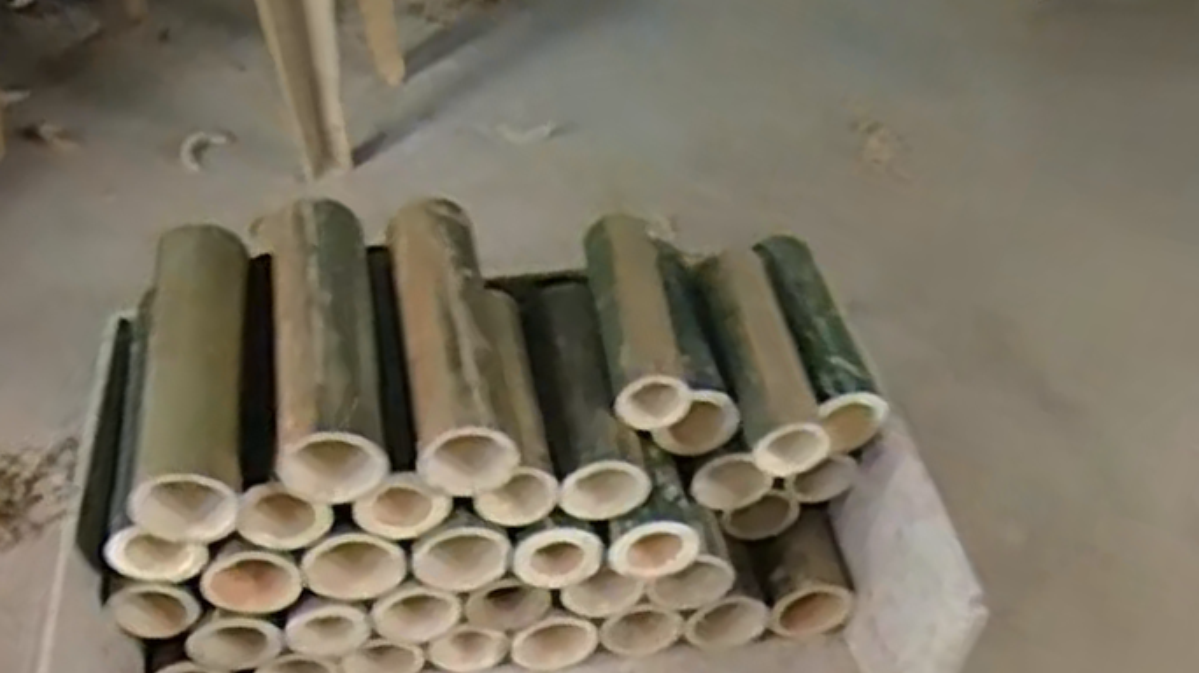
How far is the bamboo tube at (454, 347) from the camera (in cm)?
88.7
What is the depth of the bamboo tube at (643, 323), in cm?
92.2
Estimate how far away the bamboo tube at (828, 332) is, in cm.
96.9
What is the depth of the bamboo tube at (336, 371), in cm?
88.4
